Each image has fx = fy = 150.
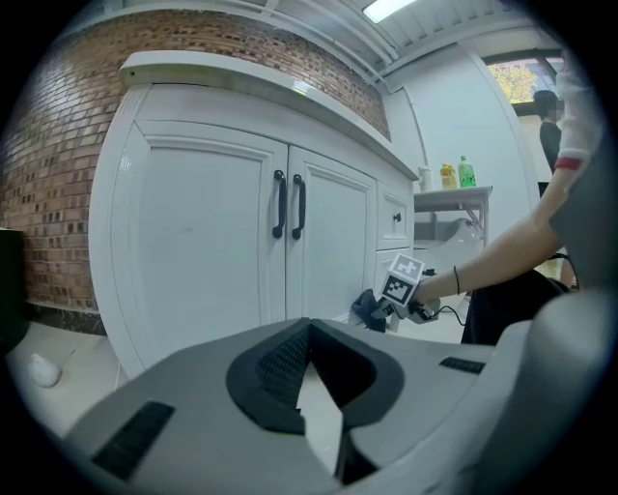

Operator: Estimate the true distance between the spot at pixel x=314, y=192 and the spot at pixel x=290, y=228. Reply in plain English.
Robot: From the spot at pixel x=314, y=192 to the spot at pixel x=290, y=228 it is 9.6 cm.
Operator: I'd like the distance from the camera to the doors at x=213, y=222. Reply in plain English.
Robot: The doors at x=213, y=222 sits 20.1 cm from the camera.
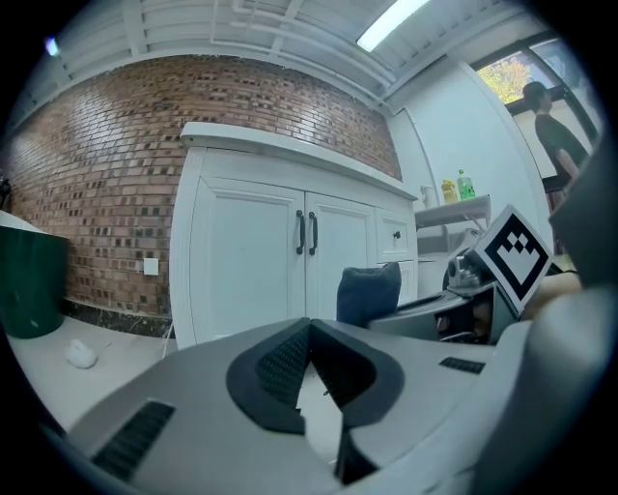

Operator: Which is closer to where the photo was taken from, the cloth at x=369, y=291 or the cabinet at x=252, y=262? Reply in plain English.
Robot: Depth-wise, of the cloth at x=369, y=291 and the cabinet at x=252, y=262, the nearer is the cloth.
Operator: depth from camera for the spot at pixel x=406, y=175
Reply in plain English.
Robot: The camera is separated from the spot at pixel x=406, y=175 by 150.1 cm.
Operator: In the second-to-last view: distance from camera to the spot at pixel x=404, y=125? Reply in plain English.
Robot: The spot at pixel x=404, y=125 sits 124.6 cm from the camera.
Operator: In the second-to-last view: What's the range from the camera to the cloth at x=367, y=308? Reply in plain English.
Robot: In camera coordinates, the cloth at x=367, y=308 has a depth of 37.1 cm.
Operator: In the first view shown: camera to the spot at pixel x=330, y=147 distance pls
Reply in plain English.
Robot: The estimated depth of the spot at pixel x=330, y=147 from the camera is 30.7 cm.
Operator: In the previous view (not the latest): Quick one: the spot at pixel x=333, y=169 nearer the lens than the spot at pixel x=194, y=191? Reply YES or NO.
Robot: NO.
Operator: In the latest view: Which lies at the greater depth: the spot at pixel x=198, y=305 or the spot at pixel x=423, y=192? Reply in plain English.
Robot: Of the two, the spot at pixel x=198, y=305 and the spot at pixel x=423, y=192, the farther is the spot at pixel x=423, y=192.
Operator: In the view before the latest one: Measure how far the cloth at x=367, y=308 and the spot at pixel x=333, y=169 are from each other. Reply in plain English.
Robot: The distance of the cloth at x=367, y=308 from the spot at pixel x=333, y=169 is about 37.6 cm.
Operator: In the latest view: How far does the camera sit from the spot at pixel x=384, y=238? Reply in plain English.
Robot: The z-distance from the camera to the spot at pixel x=384, y=238 is 56.7 cm.
